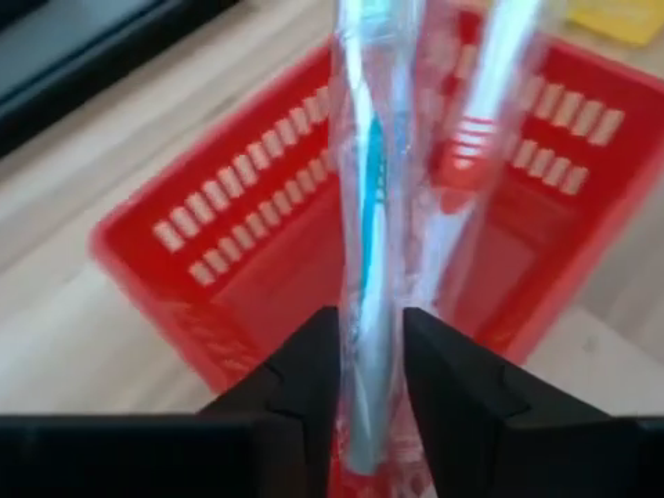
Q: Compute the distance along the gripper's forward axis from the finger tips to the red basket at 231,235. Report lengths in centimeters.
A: Looks like 6.2 centimeters.
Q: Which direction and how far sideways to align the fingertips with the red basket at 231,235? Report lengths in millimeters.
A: 48 millimeters left to line up with the red basket at 231,235.
